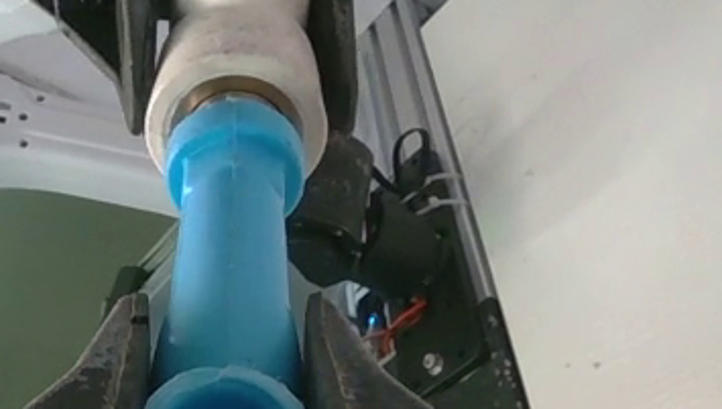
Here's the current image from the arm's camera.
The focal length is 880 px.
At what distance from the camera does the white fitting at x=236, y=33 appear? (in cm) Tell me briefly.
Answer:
About 17.7 centimetres.
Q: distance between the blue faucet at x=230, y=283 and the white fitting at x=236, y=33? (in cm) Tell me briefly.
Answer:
Roughly 6.7 centimetres.
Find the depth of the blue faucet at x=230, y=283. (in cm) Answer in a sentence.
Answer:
The depth is 12.8 centimetres.
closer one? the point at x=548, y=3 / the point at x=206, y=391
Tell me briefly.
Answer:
Going with the point at x=206, y=391.
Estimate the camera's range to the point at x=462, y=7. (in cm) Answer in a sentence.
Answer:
The point at x=462, y=7 sits about 74.7 centimetres away.
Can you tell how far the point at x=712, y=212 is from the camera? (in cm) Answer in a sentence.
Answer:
That's 48.0 centimetres.
